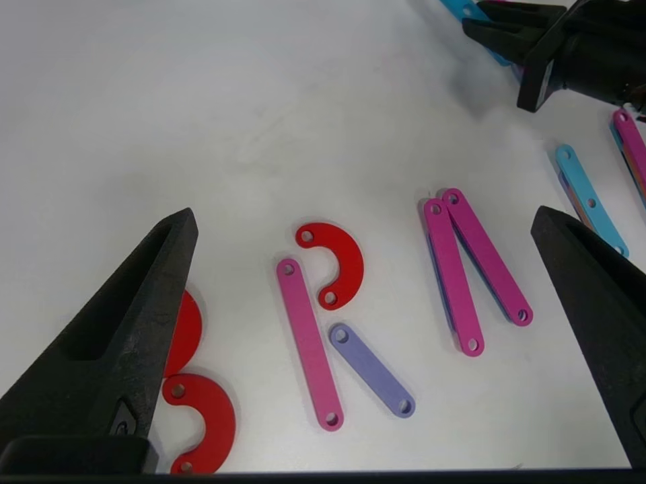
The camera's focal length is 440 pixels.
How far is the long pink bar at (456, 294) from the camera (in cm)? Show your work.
True size: about 13.0 cm
Endpoints: (430, 199), (473, 355)
Size in the image = sqrt((473 - 430)^2 + (355 - 199)^2) = 162 px
Distance from the camera = focal length * true size / size in the image = 440 * 13.0 / 162 = 35.3 cm
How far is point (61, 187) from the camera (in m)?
0.306
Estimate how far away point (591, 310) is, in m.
0.097
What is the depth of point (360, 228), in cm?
35.0
